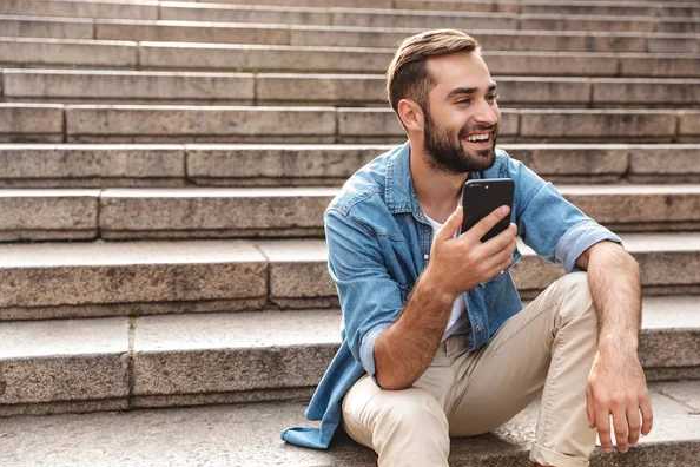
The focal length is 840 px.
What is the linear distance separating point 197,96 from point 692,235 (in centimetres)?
319

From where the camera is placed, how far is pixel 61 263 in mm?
3627

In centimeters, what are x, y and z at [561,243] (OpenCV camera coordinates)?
(69, 3, 273)

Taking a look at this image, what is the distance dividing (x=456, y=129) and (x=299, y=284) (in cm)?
141

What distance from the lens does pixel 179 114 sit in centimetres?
514

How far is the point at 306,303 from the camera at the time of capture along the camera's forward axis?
3.82 m

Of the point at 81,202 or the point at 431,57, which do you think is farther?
the point at 81,202

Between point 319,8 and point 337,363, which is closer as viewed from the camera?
point 337,363

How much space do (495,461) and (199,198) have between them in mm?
2073

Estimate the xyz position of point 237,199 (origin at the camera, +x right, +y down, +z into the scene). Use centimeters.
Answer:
(-57, -17, 424)

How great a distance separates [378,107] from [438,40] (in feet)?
10.7

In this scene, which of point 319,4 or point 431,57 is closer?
point 431,57

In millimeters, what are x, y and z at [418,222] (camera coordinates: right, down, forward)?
(222, -36, 2707)

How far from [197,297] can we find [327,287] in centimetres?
58

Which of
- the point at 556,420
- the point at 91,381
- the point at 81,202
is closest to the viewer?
the point at 556,420

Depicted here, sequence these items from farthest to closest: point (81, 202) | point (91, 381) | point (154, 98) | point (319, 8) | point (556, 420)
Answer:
1. point (319, 8)
2. point (154, 98)
3. point (81, 202)
4. point (91, 381)
5. point (556, 420)

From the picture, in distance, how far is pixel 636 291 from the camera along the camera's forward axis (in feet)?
8.18

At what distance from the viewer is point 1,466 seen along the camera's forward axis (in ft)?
8.92

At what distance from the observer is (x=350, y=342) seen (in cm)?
251

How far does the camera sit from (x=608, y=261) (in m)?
2.54

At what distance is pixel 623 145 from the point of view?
210 inches

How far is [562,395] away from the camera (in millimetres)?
2467

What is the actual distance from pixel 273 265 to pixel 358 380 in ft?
3.95
